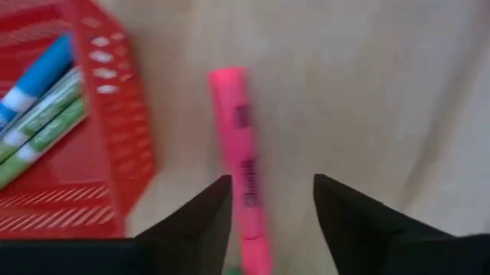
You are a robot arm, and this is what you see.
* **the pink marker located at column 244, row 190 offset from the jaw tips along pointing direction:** 2.7 cm
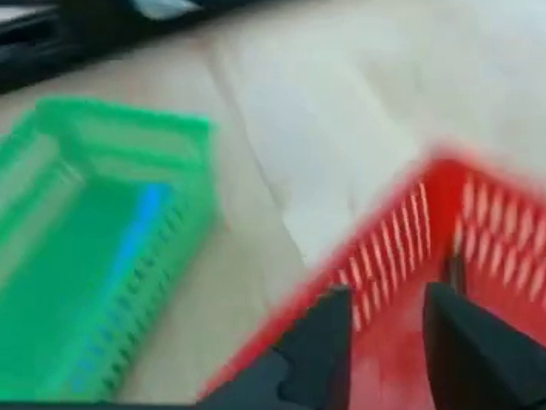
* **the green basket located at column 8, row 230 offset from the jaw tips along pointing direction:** 13.9 cm
